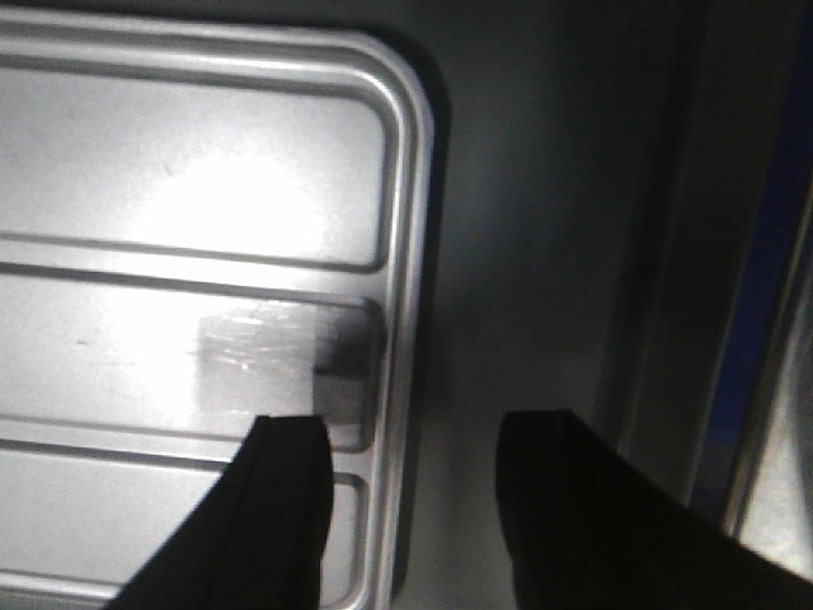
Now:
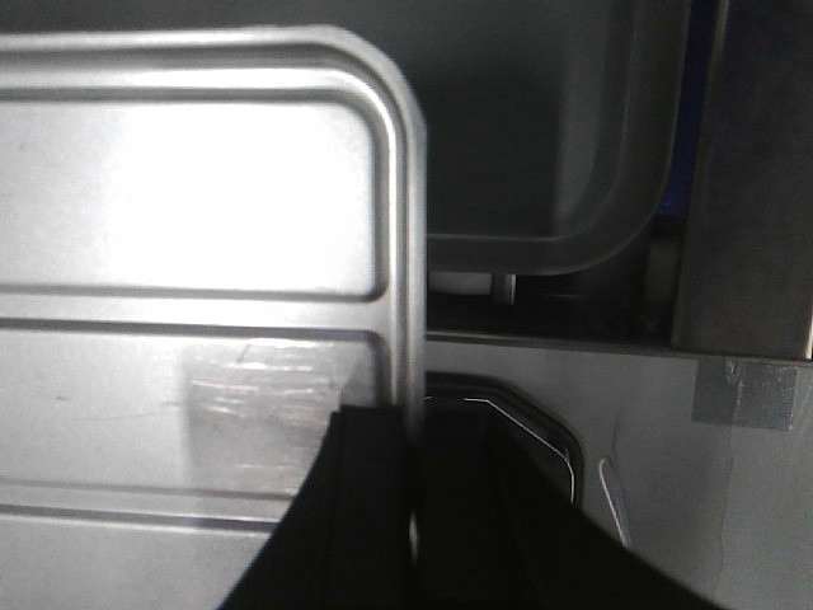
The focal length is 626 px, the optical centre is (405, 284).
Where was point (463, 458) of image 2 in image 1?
on the gripper
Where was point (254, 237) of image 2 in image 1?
[311, 244]
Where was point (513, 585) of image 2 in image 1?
on the gripper
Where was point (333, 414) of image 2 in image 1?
on the gripper
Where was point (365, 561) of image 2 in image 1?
on the gripper
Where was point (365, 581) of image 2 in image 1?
on the gripper
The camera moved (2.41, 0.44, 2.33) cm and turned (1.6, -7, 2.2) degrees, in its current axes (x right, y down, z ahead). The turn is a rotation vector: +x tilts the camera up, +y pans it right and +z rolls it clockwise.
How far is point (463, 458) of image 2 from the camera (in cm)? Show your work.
Match in image 1: it moves with the camera, so can't triangulate
Estimated depth ≈ 9.1 cm
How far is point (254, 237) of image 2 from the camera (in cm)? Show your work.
Match in image 1: (311, 244)
Lens distortion: small
Corrected for the turn = (311, 244) rotated by (-1.6, 7, -2.2) degrees = (387, 264)
Disparity in x = 387 - 254 = 133 px
Pixels from centre = 387 - 405 = -18 px
Depth = (focal length * move right - pixels from centre * move ahead) / disparity = (626 * 2.41 - (-18) * 2.33) / 133 = (1508.66 - (-41.94)) / 133 = 1550.6 / 133 = 11.7 cm
